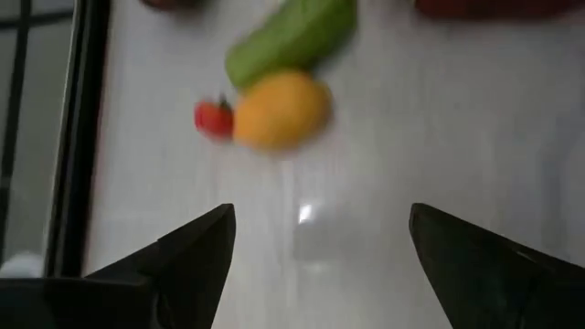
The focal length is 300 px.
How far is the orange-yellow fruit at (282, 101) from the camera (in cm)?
20.5
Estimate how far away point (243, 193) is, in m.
0.24
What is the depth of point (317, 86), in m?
0.21
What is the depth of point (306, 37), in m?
0.21
